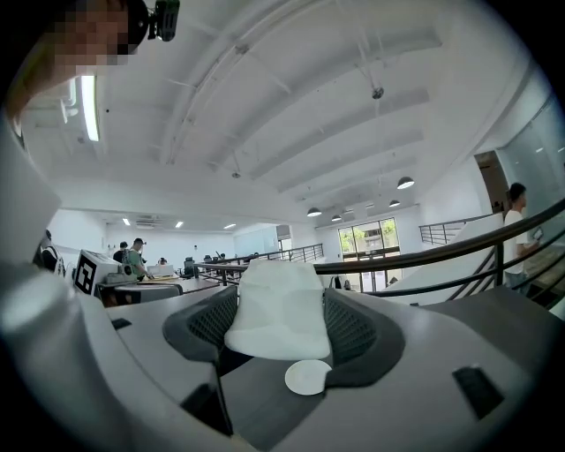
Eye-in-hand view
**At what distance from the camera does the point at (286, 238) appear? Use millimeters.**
6072mm.

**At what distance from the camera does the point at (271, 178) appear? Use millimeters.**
5003mm.

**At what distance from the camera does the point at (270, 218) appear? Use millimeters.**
5238mm.

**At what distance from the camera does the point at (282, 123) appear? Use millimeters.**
2599mm.

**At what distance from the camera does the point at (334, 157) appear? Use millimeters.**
3996mm.

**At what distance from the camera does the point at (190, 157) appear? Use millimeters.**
2928mm.

